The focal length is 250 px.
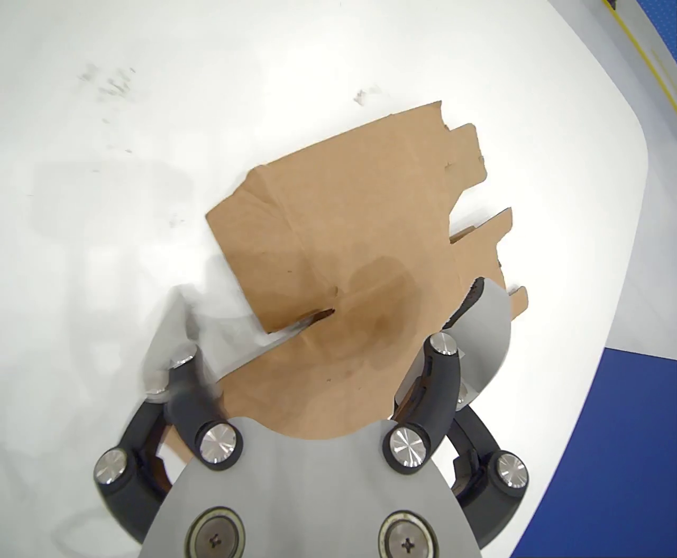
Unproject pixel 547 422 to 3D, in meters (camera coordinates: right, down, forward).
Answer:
(0.189, 0.133, 0.207)

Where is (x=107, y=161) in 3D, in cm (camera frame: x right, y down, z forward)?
(-11.7, -5.7, 12.6)

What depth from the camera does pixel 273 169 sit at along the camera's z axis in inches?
5.12

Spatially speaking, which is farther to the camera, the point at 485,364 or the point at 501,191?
the point at 501,191

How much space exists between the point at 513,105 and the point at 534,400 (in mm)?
256

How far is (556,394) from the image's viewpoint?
0.212 m

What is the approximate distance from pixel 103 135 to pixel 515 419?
34.0cm

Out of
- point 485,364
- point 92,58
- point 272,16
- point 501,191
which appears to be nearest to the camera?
point 485,364

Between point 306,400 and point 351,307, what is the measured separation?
0.058 meters

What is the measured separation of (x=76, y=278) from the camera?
0.396 feet

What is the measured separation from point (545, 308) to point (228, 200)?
10.30 inches

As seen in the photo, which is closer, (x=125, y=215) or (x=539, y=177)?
(x=125, y=215)

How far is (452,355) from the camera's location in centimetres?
7.9

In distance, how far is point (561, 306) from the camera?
0.713ft

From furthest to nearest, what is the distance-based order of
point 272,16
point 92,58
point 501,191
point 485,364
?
point 501,191
point 272,16
point 92,58
point 485,364

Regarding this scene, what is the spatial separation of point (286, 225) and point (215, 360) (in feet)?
0.273

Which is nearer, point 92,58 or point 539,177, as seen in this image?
point 92,58

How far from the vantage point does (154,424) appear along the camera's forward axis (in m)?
0.079

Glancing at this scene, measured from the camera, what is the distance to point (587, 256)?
0.231m

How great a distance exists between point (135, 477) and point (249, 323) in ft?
0.282

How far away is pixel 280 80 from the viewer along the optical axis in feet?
0.501

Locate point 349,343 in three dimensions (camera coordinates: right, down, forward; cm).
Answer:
(1.1, 4.3, 15.0)

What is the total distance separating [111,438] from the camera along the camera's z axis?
0.400 feet
